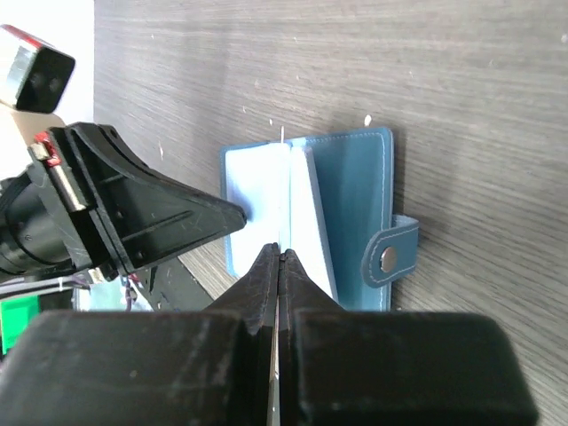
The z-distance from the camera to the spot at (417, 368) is 0.031 m.
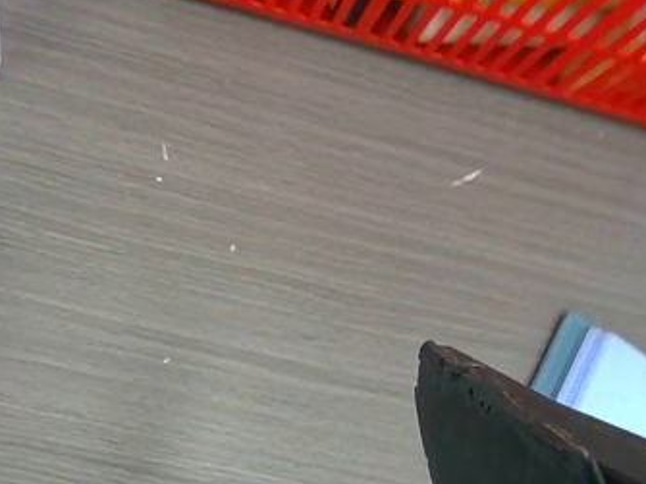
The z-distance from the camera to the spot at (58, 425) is 0.342 m.
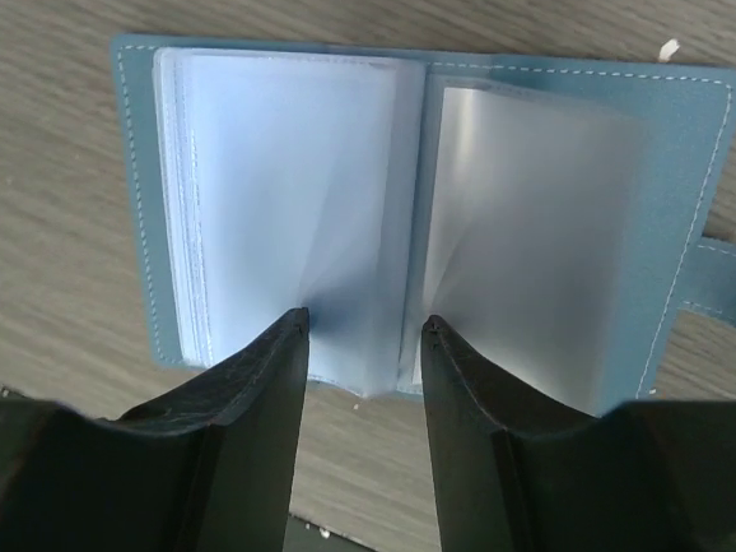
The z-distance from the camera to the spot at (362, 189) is 0.130 m.
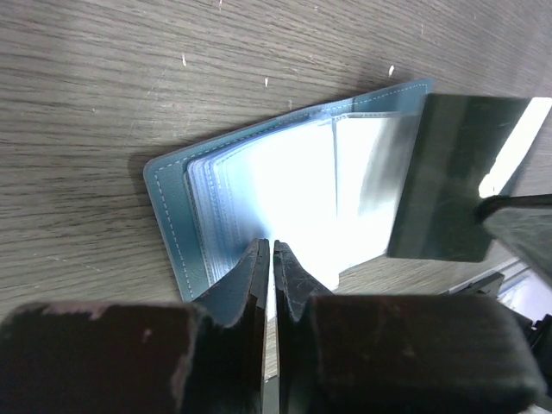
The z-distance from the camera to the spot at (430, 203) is 0.164 m.
